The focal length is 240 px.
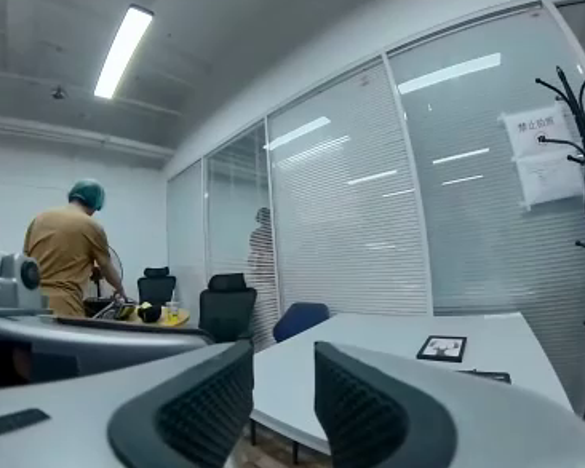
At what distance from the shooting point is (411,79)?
120.9 centimetres

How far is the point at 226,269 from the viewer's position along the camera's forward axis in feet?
7.77

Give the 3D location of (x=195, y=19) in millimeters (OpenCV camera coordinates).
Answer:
(-1063, -2393, 1985)

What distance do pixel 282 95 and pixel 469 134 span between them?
1488mm

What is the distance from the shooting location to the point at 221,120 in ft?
8.14

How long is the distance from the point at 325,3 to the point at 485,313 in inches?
100.38

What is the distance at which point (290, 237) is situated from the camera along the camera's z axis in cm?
181.6

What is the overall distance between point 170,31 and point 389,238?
3176 millimetres

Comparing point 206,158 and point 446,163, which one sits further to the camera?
point 206,158

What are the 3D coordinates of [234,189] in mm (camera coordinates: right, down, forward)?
(-582, -447, 2317)

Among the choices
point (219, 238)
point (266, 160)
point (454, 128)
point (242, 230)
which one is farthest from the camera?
point (219, 238)

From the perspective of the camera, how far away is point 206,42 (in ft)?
7.63

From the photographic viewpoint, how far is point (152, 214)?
10.951ft

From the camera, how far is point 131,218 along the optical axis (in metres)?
3.10

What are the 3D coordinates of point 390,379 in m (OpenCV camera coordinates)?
(0.033, 0.049, 0.072)

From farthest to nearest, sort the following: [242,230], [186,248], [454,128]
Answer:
[186,248], [242,230], [454,128]

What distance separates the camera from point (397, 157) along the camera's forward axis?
1.30m

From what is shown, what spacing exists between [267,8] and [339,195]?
2287 millimetres

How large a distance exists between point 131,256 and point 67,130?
1940mm

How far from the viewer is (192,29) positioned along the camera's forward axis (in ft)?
6.90

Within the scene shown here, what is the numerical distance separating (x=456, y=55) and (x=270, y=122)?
1491 millimetres

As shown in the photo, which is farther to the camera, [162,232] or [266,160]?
[162,232]

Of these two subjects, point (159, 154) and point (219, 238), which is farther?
point (159, 154)
